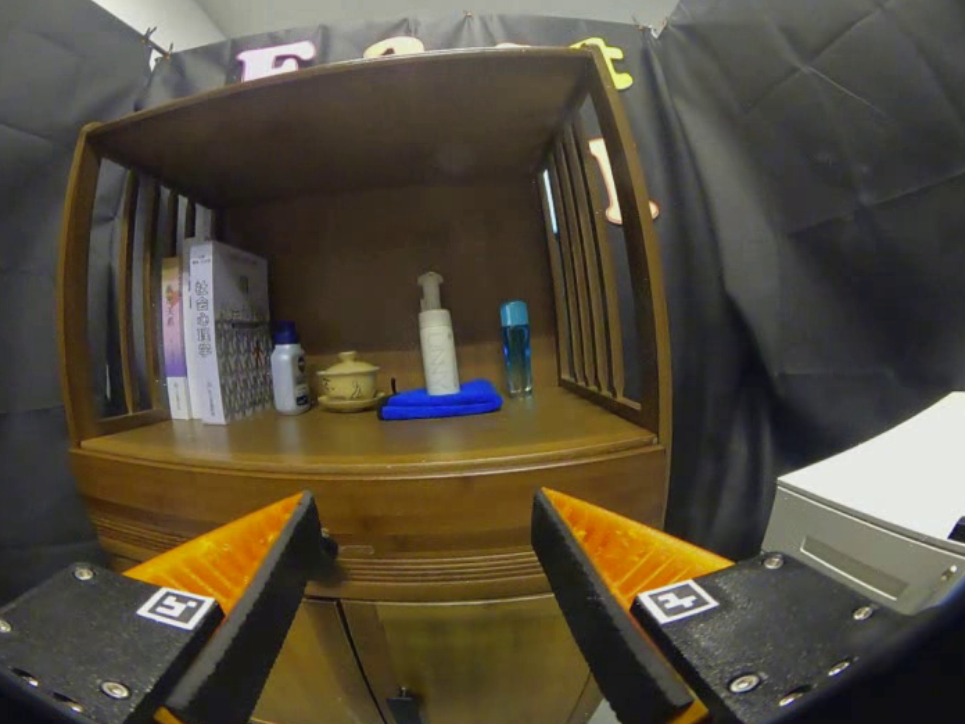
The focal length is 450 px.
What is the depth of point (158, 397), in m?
0.49
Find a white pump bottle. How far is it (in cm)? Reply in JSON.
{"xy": [436, 319], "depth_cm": 58.7}
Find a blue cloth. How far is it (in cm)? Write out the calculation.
Position in the image: (479, 400)
Endpoints: (378, 410), (498, 393)
Apparent size = √((498 - 378)² + (410 - 393)²) = 121 px
Actual size ≈ 13.6 cm
Distance from the camera = focal length × actual size / apparent size = 450 × 13.6 / 121 = 50.6 cm
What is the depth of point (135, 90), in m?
1.16
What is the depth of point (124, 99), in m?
1.10
